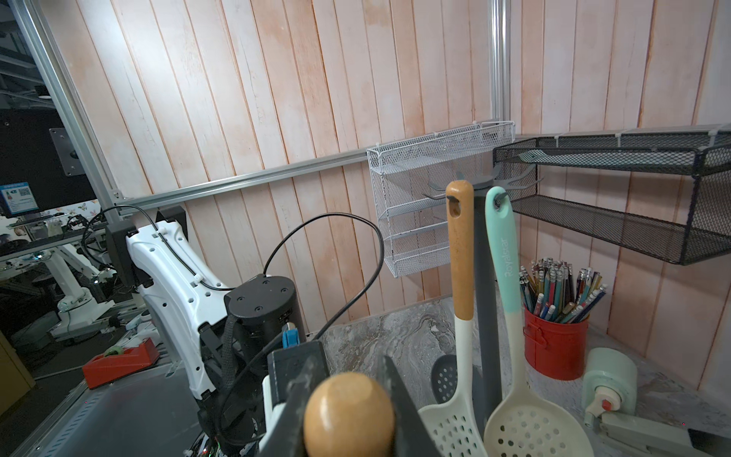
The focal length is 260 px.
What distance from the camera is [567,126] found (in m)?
0.568

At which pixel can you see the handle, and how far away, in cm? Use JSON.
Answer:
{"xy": [347, 416], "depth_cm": 6.3}

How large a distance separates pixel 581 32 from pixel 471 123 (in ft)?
0.850

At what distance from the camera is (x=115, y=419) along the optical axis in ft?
2.001

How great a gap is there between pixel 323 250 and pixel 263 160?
28.8 cm

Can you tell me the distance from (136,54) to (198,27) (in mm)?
151

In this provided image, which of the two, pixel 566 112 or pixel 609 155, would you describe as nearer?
pixel 609 155

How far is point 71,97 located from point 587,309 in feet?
3.604

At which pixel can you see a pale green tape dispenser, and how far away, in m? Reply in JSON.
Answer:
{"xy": [609, 380], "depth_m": 0.377}

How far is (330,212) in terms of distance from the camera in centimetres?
74.0

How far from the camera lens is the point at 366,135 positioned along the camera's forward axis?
705mm

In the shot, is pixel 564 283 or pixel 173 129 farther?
pixel 173 129

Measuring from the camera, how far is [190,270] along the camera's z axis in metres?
0.358

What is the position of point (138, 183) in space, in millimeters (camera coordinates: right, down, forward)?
(-537, -99, 646)

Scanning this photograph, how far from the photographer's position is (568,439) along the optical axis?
0.883 feet

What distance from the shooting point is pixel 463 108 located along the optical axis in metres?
0.716

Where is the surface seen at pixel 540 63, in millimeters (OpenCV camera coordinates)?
(444, -354, 596)

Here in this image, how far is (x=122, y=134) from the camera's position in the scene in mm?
614

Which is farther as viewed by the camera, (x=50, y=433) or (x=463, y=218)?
(x=50, y=433)
